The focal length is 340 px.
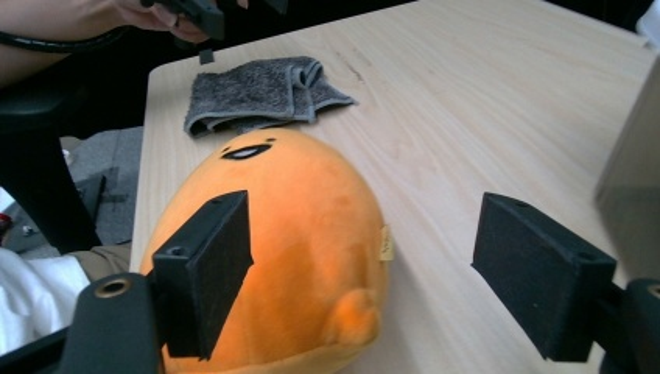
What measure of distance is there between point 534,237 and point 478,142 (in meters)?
0.258

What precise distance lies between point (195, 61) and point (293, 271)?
1.558ft

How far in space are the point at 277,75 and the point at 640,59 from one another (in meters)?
0.402

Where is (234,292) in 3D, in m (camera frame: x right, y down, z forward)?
(-0.025, 0.027, 0.087)

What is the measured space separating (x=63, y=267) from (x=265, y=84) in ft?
0.928

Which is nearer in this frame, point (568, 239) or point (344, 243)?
point (568, 239)

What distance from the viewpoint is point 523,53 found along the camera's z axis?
1.367 feet

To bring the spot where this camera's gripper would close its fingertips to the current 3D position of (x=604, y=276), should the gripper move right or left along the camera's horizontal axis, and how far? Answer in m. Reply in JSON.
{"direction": "right", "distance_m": 0.044}

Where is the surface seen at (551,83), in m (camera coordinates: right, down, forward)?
(0.241, -0.113, 0.365)

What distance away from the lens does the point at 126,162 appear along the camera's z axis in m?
1.470

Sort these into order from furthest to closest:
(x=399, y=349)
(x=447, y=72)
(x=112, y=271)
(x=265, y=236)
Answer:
(x=447, y=72)
(x=112, y=271)
(x=399, y=349)
(x=265, y=236)

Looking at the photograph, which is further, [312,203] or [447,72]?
[447,72]

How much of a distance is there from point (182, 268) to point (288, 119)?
0.991 ft

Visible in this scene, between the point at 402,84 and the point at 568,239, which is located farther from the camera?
the point at 402,84

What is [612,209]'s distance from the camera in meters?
0.237

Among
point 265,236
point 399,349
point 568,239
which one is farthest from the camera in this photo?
point 399,349

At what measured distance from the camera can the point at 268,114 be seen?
335 millimetres

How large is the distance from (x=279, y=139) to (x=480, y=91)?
0.275 meters

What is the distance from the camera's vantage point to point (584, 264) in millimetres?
64

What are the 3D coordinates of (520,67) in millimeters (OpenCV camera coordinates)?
(224, -140, 395)

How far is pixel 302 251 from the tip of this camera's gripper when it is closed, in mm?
42

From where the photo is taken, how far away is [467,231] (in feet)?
0.810

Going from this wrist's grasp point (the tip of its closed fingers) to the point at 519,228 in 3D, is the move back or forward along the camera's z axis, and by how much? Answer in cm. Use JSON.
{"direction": "back", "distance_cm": 3.1}

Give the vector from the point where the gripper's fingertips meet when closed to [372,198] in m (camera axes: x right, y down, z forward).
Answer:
(0.015, 0.000, 0.076)

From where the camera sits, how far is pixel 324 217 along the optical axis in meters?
0.155

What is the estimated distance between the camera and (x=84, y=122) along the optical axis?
48.61 inches

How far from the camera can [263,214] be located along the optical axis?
149 millimetres
